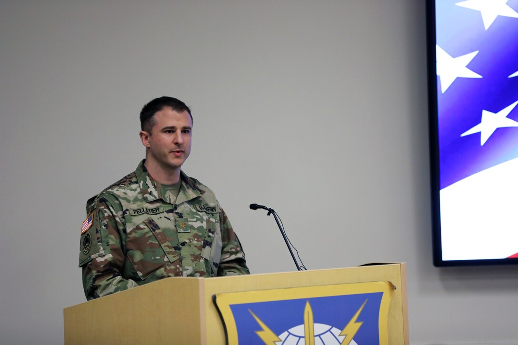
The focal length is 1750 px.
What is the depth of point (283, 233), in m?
6.259
